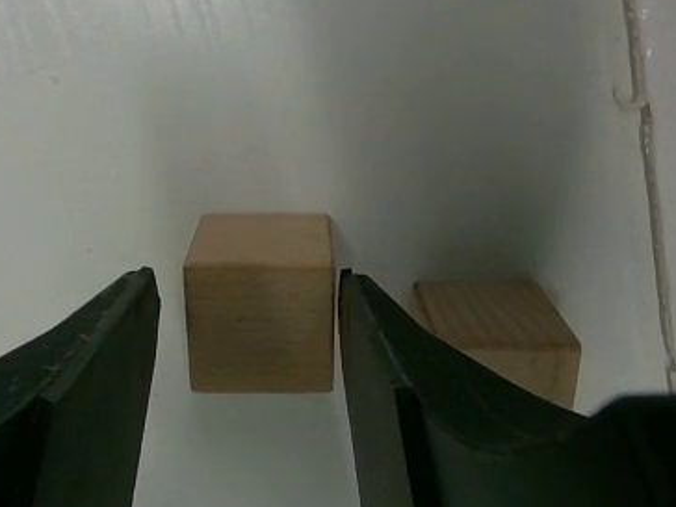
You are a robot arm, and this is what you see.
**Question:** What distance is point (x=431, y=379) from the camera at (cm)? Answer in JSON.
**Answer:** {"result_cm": 9.1}

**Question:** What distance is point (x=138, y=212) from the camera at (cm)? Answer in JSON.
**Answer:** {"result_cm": 16.4}

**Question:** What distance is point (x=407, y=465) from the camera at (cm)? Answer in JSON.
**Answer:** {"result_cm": 8.2}

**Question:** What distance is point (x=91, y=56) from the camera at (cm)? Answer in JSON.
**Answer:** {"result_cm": 15.0}

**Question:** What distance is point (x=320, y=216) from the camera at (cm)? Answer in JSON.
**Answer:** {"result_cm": 16.6}

